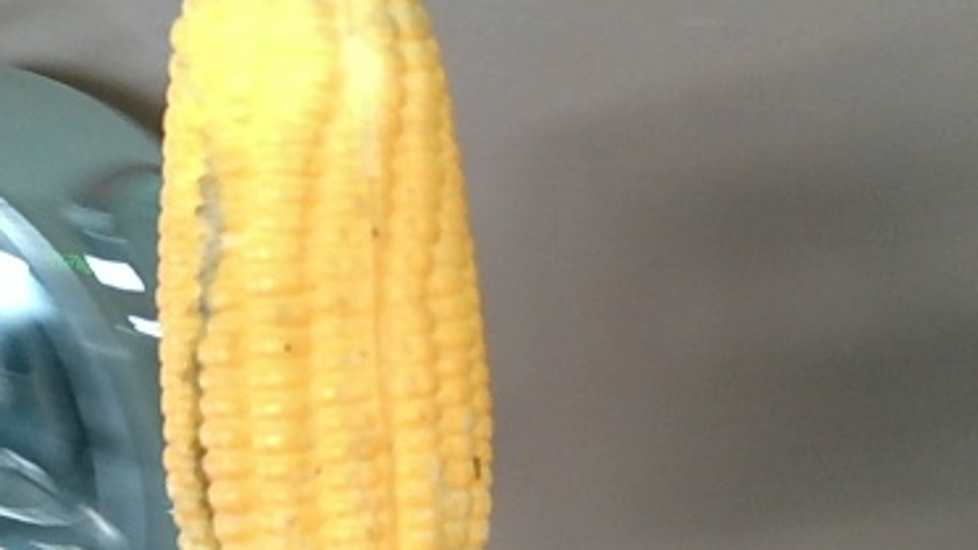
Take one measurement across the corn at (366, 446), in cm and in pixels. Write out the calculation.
Physical span ≈ 4.7 cm
Opposite edges: (164, 456), (492, 440)
Span in the image = √((492 - 164)² + (456 - 440)²) = 328 px
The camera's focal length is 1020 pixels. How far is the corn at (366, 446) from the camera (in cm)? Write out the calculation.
Distance from the camera = focal length · physical span / span in the image = 1020 · 4.7 / 328 = 14.6 cm
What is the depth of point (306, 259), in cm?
13.6
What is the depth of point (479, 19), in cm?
37.0
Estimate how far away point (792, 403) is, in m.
0.382
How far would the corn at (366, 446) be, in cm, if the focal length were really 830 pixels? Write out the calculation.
Distance from the camera = focal length · physical span / span in the image = 830 · 4.7 / 328 = 11.9 cm
